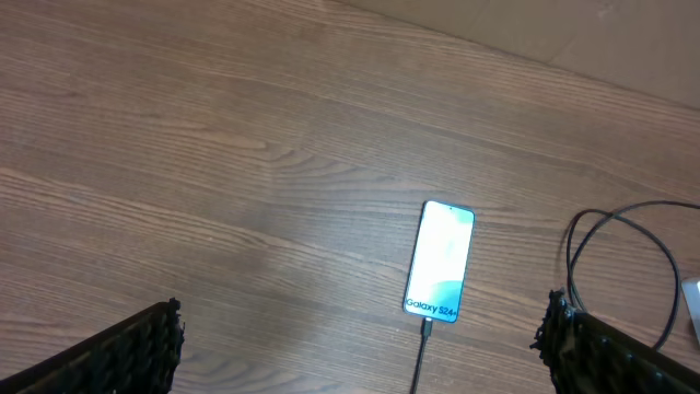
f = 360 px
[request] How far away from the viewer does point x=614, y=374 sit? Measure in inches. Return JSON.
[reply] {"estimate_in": 2.7}
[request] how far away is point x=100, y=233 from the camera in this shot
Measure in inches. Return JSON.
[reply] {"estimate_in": 17.6}
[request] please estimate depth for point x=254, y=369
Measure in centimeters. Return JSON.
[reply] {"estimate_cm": 44.0}
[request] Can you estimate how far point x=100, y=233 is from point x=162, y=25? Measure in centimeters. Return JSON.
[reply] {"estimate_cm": 30.6}
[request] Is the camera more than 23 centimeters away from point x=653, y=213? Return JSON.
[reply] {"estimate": true}
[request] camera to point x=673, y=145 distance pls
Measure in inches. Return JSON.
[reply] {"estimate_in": 23.0}
